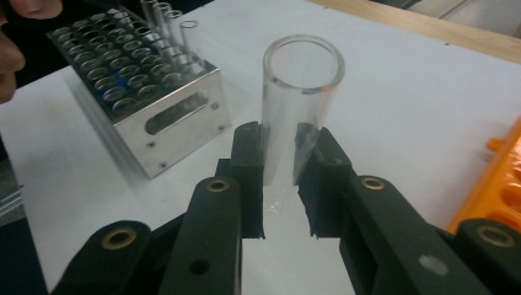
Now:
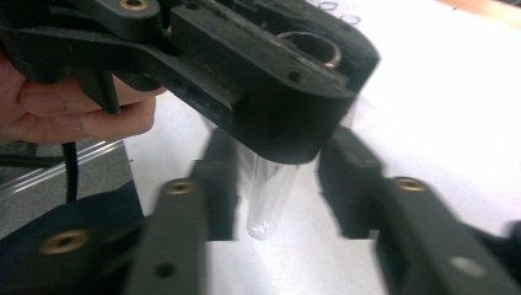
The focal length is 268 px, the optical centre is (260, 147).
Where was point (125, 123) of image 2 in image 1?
out of view
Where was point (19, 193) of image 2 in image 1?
out of view
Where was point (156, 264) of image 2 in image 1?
on the gripper
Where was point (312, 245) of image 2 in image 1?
hidden
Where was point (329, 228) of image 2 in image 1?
hidden
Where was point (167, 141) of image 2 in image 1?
[61, 161]
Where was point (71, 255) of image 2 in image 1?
on the gripper
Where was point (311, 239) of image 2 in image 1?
hidden
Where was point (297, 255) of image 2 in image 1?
hidden
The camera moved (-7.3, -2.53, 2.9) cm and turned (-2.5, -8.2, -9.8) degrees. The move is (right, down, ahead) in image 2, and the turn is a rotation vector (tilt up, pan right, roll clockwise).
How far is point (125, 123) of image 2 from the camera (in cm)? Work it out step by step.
Match in image 1: out of view, so can't triangulate
Depth ~ 14.1 cm
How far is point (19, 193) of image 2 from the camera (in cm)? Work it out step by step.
Match in image 1: out of view, so can't triangulate
Depth ~ 110.1 cm
